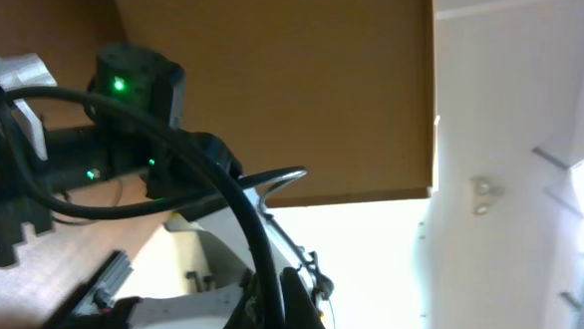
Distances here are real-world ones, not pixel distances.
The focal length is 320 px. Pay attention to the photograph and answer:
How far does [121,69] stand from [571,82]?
2914 mm

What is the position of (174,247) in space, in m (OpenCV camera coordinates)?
(-0.986, 0.700, 2.680)

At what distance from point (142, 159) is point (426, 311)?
358.9 cm

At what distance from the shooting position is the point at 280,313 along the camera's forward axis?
0.221 ft

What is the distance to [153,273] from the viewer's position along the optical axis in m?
2.328

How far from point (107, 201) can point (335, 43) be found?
2.186 ft

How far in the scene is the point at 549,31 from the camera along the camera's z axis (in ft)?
7.008

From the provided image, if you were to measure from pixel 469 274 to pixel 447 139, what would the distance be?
4.441ft

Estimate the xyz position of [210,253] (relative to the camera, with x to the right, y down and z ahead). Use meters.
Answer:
(-0.819, 0.898, 3.222)

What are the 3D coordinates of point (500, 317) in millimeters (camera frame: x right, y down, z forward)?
(1990, 1460, 3093)

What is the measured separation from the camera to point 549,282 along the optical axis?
289.1 cm

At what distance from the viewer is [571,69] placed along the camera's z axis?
87.54 inches

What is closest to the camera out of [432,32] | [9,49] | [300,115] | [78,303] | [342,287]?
[9,49]

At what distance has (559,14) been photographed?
2084 millimetres

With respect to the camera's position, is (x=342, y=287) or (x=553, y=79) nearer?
(x=553, y=79)

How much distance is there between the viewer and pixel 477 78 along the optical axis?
92.73 inches

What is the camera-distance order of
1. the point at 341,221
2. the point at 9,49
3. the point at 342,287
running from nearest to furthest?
the point at 9,49
the point at 341,221
the point at 342,287

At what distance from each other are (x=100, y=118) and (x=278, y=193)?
0.747m

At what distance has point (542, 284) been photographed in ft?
9.539

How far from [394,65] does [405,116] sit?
0.135m

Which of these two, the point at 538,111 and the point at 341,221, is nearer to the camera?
the point at 538,111

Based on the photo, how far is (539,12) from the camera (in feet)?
6.868

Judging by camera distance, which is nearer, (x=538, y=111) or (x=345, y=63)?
(x=345, y=63)
